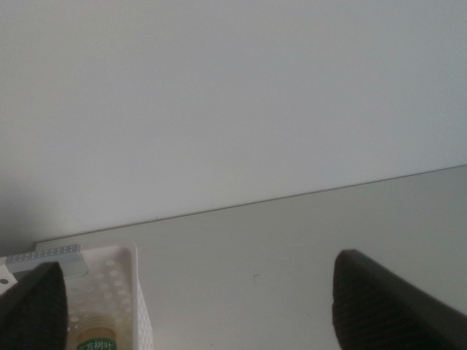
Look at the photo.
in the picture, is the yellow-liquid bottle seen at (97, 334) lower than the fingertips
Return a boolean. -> True.
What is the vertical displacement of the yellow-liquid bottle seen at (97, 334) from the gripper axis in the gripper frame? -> Shift 10.1 inches down to line up.
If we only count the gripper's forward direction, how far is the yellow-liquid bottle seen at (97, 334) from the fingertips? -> 11.1 inches or so.
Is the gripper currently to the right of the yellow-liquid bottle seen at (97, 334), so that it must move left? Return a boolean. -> true
